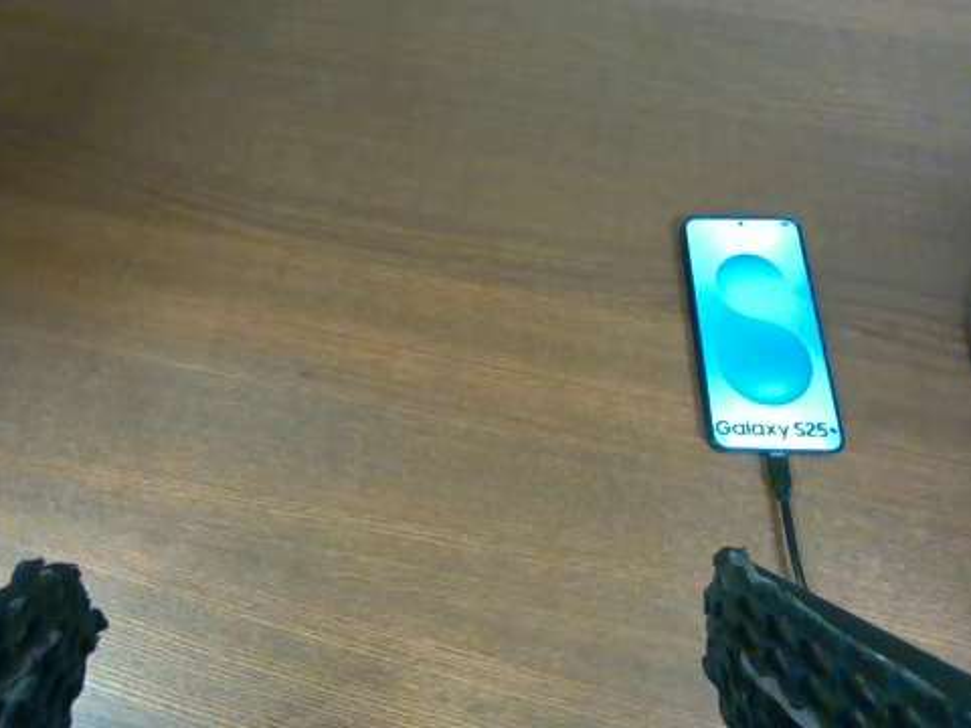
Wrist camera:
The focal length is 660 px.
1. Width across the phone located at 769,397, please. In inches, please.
about 3.1in
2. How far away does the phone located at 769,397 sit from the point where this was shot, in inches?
about 15.2in
